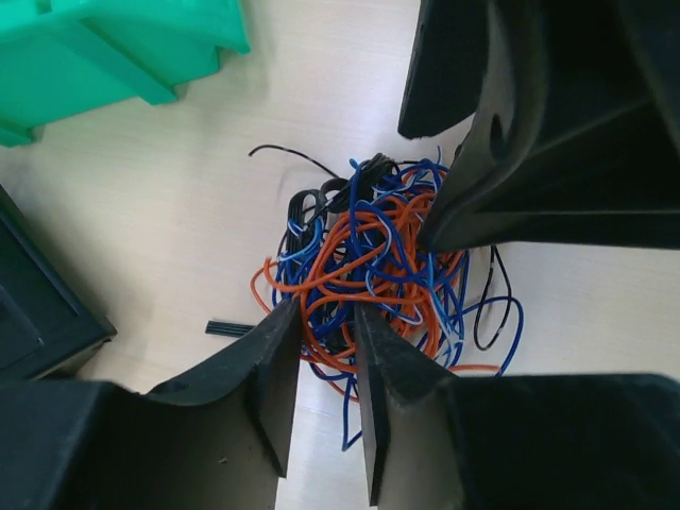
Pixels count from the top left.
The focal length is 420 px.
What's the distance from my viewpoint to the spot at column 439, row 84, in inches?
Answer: 5.2in
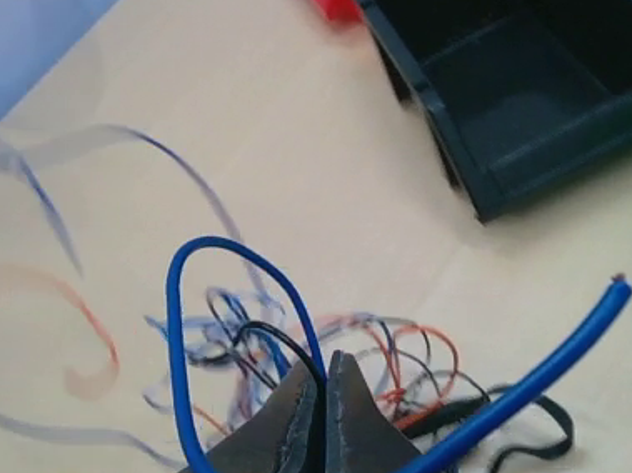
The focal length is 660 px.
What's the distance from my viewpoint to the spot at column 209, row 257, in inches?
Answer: 17.4in
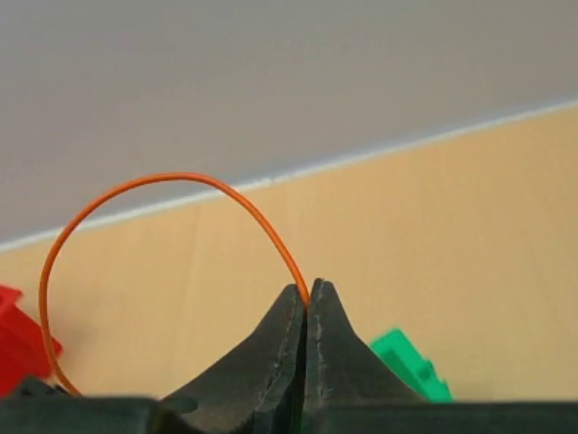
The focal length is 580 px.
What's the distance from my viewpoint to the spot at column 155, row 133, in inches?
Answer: 21.7in
